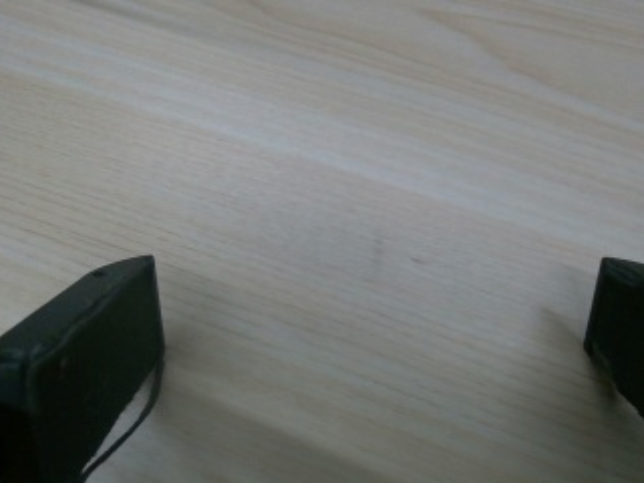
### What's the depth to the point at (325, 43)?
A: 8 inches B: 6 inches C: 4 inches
B: 6 inches

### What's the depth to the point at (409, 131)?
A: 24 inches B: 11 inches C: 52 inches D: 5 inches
D: 5 inches

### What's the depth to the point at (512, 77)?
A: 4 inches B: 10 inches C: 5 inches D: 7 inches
C: 5 inches

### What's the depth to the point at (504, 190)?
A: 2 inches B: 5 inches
B: 5 inches

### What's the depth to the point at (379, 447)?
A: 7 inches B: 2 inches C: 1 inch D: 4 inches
D: 4 inches

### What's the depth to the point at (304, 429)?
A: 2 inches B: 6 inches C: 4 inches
C: 4 inches

